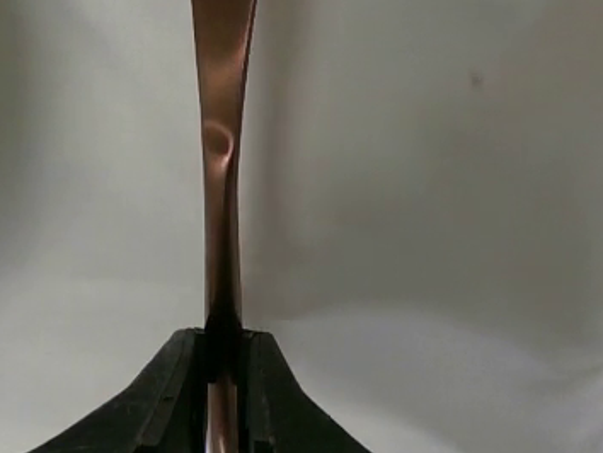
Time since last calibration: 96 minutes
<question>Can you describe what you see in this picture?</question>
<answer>A black gripper is holding a slim, shiny copper-coloured utensil over a pale, softly shadowed surface.</answer>
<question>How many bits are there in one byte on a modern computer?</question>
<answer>Eight</answer>
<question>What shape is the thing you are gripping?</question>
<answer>Long and narrow, widening towards the far end</answer>
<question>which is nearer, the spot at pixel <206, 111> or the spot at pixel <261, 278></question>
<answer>the spot at pixel <206, 111></answer>
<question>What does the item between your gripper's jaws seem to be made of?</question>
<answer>Copper-coloured metal</answer>
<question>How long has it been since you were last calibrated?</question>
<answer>96 minutes</answer>
